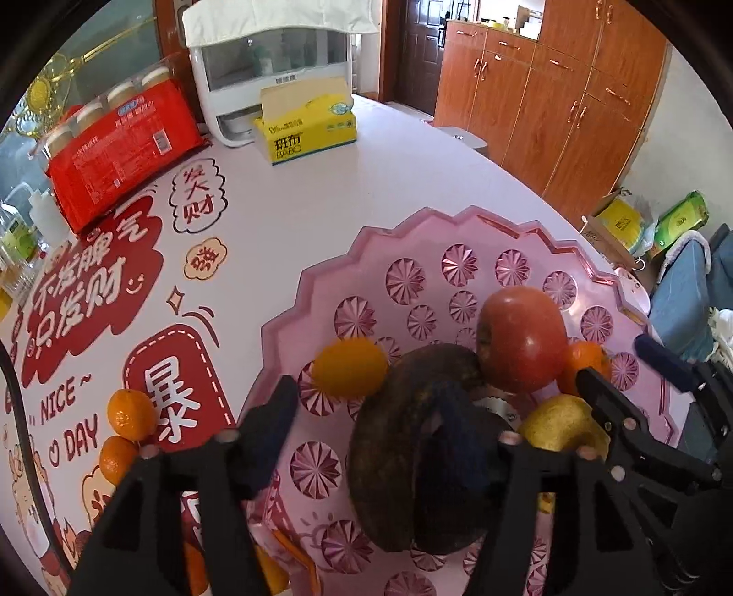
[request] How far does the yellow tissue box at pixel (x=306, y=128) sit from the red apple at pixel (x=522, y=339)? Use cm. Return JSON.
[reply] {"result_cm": 35.1}
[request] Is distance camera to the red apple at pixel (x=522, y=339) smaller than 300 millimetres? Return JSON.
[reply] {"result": true}
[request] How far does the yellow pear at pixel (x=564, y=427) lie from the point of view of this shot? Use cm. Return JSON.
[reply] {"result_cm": 11.1}
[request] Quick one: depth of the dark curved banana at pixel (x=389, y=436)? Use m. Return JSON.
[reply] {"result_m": 0.118}
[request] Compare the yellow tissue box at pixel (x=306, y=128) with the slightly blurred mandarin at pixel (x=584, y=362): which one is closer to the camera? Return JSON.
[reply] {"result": "slightly blurred mandarin"}
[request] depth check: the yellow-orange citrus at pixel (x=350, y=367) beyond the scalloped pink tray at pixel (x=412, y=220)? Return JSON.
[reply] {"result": false}
